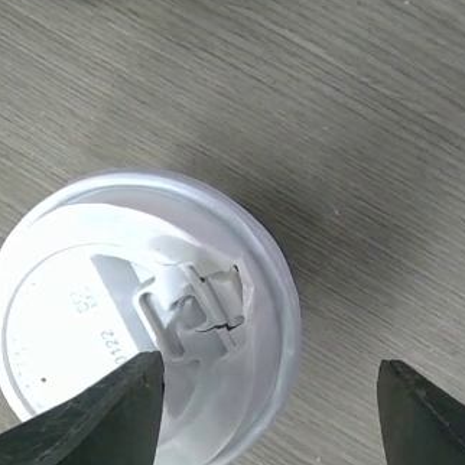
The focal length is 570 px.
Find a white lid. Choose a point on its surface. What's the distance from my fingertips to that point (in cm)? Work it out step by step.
Where the fingertips would meet: at (267, 374), depth ≈ 14.9 cm
White lid: at (129, 263), depth ≈ 14.8 cm
Ahead = object depth − fingertip depth = 14.8 − 14.9 = -0.1 cm
Right of the fingertips ≈ -3.6 cm
Down from the fingertips ≈ -2.9 cm
Straight-line distance = √(ahead² + right² + down²) = √((-0.1)² + (-3.6)² + (-2.9)²) = 4.6 cm
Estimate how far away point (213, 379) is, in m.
0.148
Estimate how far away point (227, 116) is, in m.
0.230
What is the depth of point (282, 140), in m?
0.229
